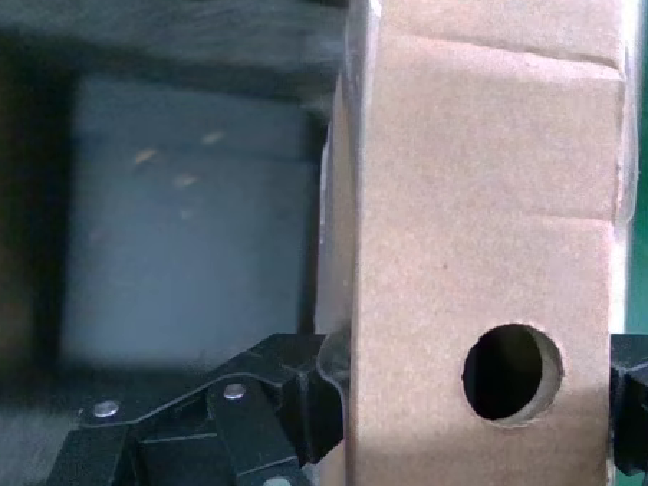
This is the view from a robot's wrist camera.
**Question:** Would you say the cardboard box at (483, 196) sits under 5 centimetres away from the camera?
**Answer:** no

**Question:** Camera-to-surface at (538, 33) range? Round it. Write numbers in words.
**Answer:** eleven centimetres

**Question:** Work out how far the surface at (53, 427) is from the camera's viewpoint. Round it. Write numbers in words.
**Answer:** thirty-nine centimetres

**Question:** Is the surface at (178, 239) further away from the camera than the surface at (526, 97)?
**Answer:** yes

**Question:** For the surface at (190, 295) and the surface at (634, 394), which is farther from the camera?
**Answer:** the surface at (190, 295)

